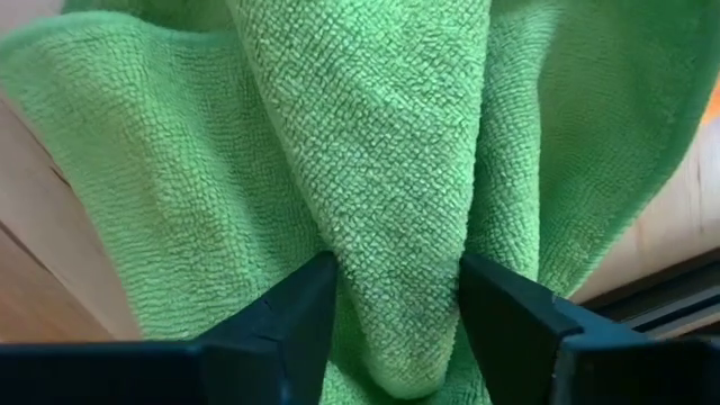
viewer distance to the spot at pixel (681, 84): 11.3 cm
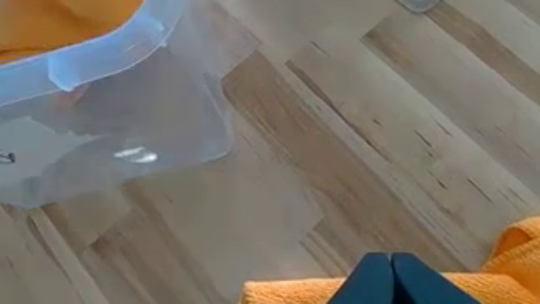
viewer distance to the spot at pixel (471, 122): 31.6 cm
